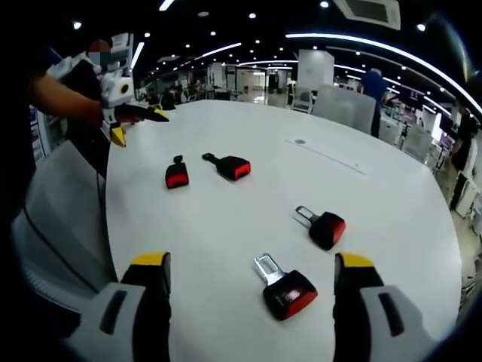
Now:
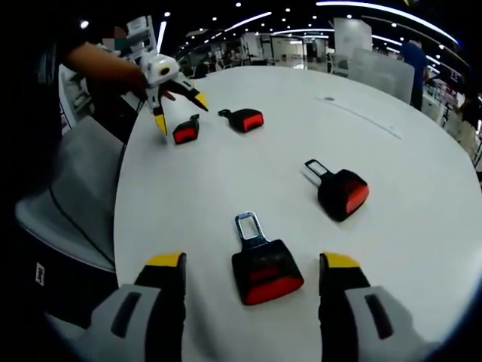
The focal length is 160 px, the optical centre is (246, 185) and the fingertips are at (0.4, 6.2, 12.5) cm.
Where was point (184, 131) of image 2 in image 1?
[176, 176]
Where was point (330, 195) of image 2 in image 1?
[319, 232]
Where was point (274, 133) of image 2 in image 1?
[261, 181]
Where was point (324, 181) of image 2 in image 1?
[312, 222]
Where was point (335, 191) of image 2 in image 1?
[323, 229]
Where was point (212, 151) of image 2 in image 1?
[207, 198]
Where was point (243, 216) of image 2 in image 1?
[260, 256]
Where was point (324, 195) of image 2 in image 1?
[314, 233]
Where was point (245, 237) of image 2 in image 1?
[267, 273]
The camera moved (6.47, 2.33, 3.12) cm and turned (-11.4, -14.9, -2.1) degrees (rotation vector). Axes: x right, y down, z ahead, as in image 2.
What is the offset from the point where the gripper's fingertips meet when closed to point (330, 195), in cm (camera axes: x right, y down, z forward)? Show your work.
Match in image 1: (319, 232)
Lens distortion: too large to triangulate
Depth ≈ 14.2 cm
Right of the camera ≈ 8.3 cm
Down from the camera ≈ 1.0 cm
From the fingertips = (right, down, depth) − fingertips = (8.3, 1.0, 14.2) − (0.4, 6.2, 12.5) = (7.9, -5.2, 1.7) cm
Would closing now pinch that exact spot? no
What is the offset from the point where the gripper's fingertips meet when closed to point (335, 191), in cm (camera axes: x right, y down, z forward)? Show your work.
Match in image 1: (323, 229)
Lens distortion: too large to triangulate
Depth ≈ 13.7 cm
Right of the camera ≈ 8.5 cm
Down from the camera ≈ 0.6 cm
From the fingertips = (right, down, depth) − fingertips = (8.5, 0.6, 13.7) − (0.4, 6.2, 12.5) = (8.1, -5.6, 1.2) cm
Would closing now pinch that exact spot? no
